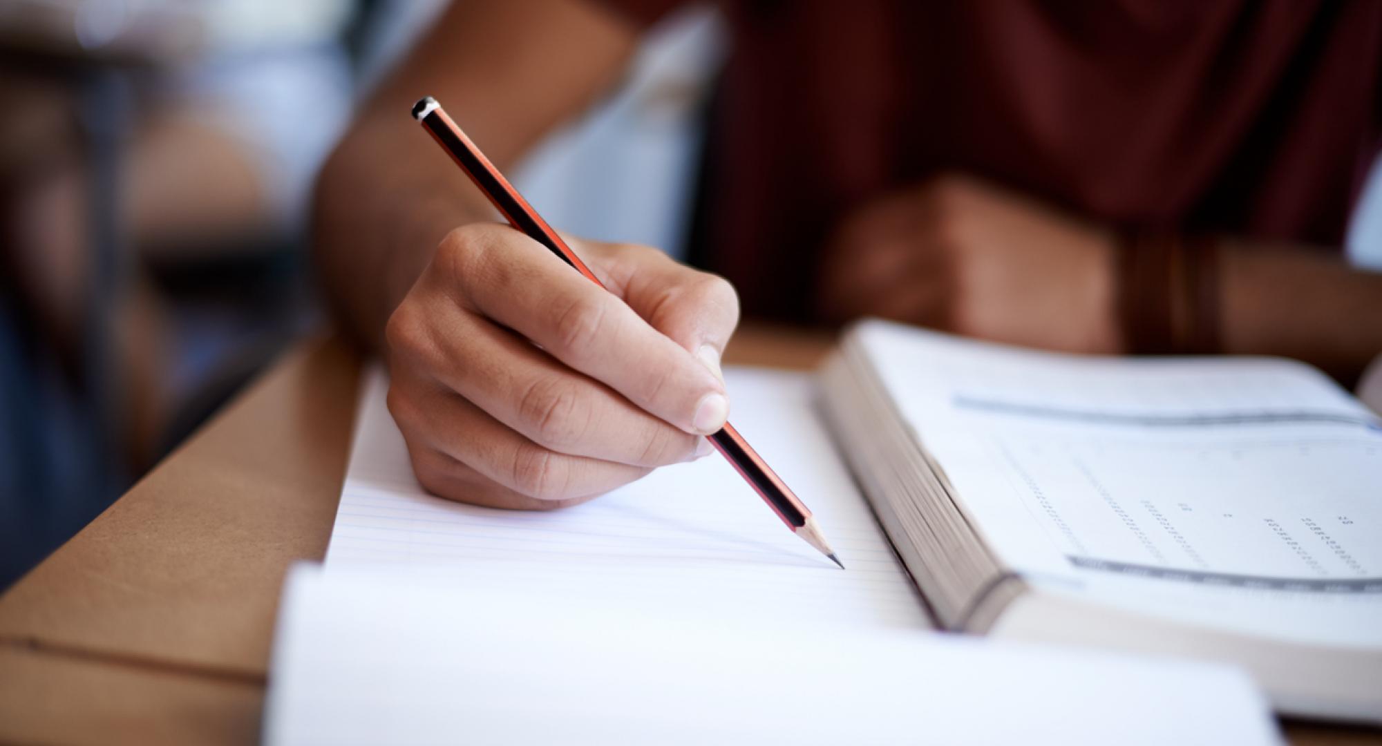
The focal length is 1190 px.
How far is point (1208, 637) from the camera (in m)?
0.269
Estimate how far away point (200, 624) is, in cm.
27.4
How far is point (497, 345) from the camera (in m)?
0.309
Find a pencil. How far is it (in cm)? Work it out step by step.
Pixel: (554, 244)
Endpoints: (417, 103), (840, 563)
Size in pixels = √((840 − 417)² + (563 − 103)²) = 625 px
True size ≈ 16.3 cm
Depth = focal length × true size ÷ size in pixels = 1190 × 16.3 ÷ 625 = 31.0 cm
